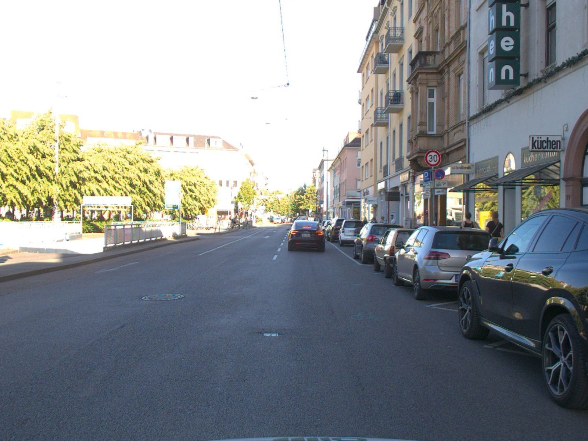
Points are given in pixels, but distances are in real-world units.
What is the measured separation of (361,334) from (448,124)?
20.9 metres

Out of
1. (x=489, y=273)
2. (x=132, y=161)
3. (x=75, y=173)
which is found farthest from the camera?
(x=132, y=161)

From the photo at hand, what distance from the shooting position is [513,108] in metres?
19.2

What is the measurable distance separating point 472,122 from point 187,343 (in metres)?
19.1

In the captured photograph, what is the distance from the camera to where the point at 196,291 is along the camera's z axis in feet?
39.1

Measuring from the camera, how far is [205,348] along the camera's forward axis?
678 cm

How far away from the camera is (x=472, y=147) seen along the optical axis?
77.1ft

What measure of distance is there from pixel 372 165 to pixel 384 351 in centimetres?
5041

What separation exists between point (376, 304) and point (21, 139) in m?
37.6

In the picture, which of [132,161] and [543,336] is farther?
[132,161]

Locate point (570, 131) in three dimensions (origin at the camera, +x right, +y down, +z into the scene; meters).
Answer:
(7.06, -2.17, 15.16)

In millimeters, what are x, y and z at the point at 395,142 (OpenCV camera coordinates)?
(7169, -5221, 41844)

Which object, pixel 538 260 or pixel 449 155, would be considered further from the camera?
pixel 449 155

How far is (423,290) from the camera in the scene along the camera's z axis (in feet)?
38.7

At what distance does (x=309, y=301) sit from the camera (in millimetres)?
10731

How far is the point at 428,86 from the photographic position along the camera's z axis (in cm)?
2864

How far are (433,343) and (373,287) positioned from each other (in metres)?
5.92

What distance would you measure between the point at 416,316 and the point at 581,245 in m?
4.34

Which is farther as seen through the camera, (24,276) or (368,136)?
(368,136)

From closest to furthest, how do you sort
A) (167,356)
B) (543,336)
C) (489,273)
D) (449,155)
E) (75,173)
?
(543,336)
(167,356)
(489,273)
(449,155)
(75,173)

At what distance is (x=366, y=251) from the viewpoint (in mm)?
22021

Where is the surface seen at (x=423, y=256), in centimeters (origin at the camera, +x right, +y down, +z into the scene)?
(258, 67, 1179)

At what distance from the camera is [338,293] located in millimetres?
12101
